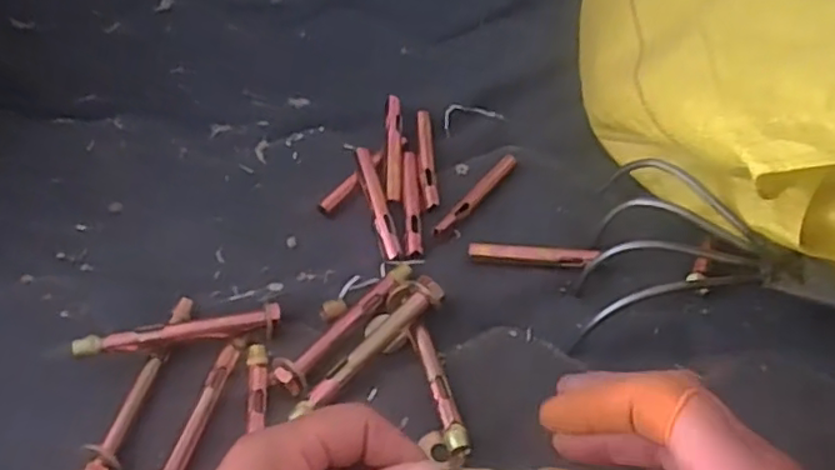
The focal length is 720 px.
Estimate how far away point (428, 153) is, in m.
0.483
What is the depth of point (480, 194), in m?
0.464
